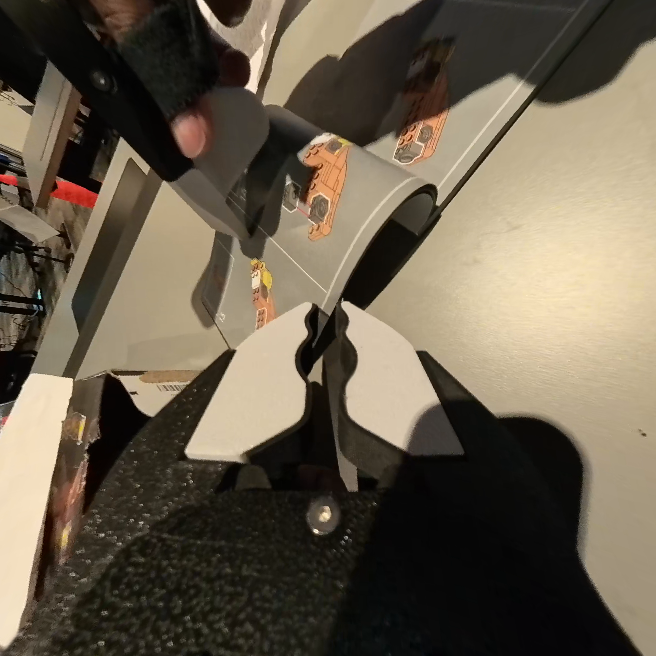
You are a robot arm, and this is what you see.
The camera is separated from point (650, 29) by 10.3 cm.
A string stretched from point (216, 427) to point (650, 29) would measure 20.4 cm.
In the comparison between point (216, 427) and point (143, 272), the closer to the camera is point (216, 427).
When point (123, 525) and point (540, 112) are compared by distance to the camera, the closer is point (123, 525).
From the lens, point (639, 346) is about 9.5 cm away.
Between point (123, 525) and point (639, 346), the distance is 15.5 cm.
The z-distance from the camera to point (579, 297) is 10.5 cm.
